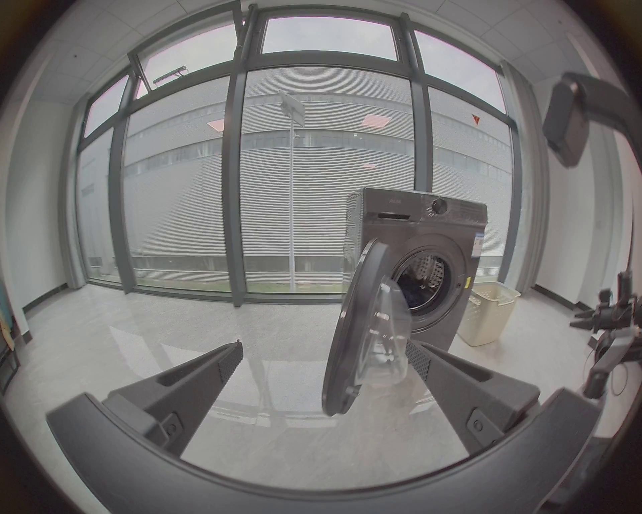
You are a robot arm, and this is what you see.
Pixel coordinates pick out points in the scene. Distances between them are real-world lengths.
> Please compute the straight-line distance between the spot at pixel (x=415, y=166) and the spot at pixel (x=434, y=320).
117.4 cm
> Can you tell how far the spot at pixel (x=382, y=214) is from the camera?
56.0 cm
> What distance separates the spot at pixel (x=221, y=398) from the camera?
56.3 cm
> In three-dimensional space, how far apart are the spot at pixel (x=323, y=161) and the spot at pixel (x=392, y=132)?
62.7 cm
> How far back from the lens is the spot at pixel (x=292, y=222)?
131.0 cm
> Does the gap between the lens and the spot at pixel (x=415, y=166) exceed 60 cm? (yes/no)
yes
